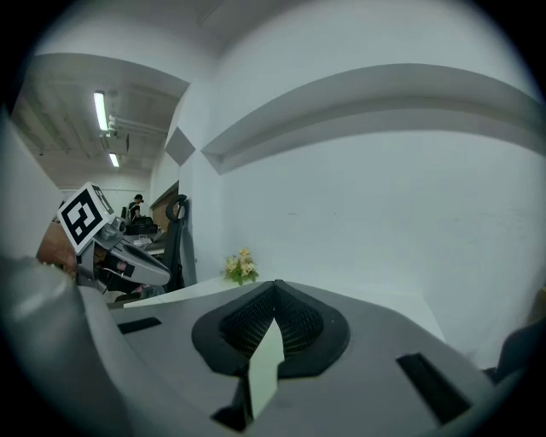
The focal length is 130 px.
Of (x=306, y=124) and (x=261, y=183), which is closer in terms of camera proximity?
(x=306, y=124)

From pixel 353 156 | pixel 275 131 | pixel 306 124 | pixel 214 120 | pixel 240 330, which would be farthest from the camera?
pixel 214 120

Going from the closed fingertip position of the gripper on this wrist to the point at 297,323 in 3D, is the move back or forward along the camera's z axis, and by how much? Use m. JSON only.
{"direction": "back", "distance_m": 0.033}

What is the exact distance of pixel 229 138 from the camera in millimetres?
643

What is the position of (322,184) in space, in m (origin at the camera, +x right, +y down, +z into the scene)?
(0.181, -0.128, 0.461)

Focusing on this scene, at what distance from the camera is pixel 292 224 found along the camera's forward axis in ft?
1.774

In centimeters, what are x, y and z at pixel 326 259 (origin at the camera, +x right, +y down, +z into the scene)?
(19.8, 15.3, 45.8)

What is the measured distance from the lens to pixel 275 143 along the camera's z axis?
57.5cm

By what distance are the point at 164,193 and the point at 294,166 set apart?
218.0cm

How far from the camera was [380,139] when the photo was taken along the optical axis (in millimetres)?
325

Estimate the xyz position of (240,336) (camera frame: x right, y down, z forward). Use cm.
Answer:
(-2.2, 7.8, 6.6)

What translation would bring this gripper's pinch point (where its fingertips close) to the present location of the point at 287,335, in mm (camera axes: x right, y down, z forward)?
(18, 38, -26)

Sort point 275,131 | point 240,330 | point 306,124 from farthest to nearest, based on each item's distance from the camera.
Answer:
point 275,131 > point 306,124 > point 240,330

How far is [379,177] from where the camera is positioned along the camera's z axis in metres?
0.344

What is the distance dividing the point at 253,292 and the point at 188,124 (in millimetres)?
1038

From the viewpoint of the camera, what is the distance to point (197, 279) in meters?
0.734

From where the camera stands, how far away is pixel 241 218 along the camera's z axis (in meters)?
0.732

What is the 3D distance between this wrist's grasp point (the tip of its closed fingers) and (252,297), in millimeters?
26

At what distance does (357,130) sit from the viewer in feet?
1.207

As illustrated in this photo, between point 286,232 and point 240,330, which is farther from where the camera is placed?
point 286,232

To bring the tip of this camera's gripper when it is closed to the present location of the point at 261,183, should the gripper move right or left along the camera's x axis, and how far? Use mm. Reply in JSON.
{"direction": "left", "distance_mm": 56}

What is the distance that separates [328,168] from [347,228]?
0.230m

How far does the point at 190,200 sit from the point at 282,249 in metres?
0.648

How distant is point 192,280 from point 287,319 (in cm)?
97.8

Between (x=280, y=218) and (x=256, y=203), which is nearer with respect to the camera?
(x=280, y=218)

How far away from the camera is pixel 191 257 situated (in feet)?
2.474

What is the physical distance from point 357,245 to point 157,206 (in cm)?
411.3
